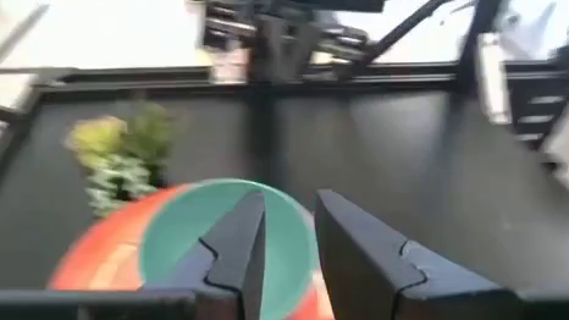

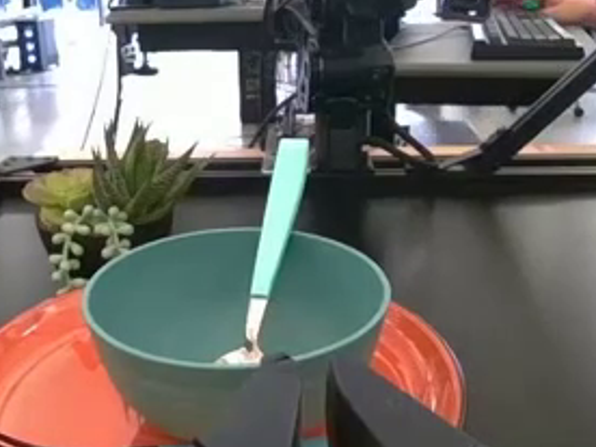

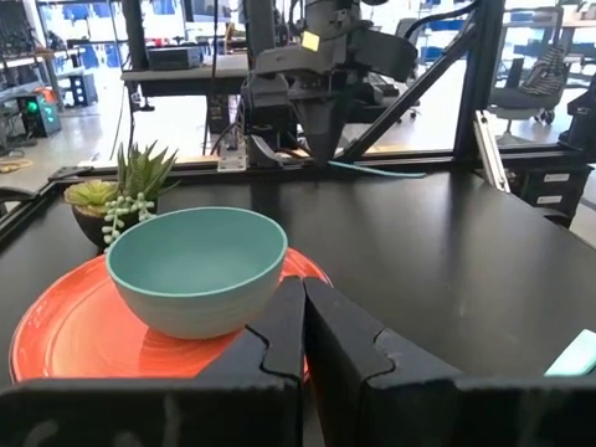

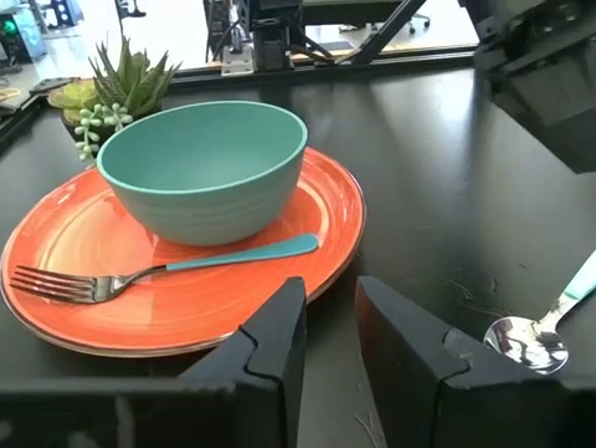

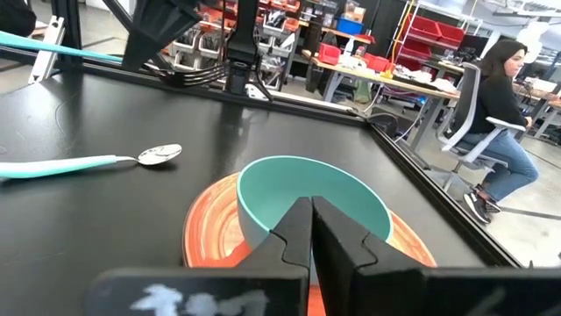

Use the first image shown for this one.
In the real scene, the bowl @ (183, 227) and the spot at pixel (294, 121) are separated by 289 mm, point to point.
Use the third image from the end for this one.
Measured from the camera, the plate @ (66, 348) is 309 mm away.
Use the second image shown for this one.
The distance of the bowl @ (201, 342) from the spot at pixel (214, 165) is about 395 mm.
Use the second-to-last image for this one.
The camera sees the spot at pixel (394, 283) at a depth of 284 mm.
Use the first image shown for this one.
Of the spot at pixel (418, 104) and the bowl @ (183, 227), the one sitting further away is the spot at pixel (418, 104).
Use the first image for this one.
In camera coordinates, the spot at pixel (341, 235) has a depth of 84 mm.
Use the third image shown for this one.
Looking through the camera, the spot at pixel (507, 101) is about 3201 mm away.
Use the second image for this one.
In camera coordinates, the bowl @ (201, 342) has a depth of 401 mm.
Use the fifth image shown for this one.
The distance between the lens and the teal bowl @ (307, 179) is 330 mm.
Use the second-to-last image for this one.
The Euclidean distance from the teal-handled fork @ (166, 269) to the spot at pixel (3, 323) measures 116 mm.
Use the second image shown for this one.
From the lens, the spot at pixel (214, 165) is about 771 mm away.
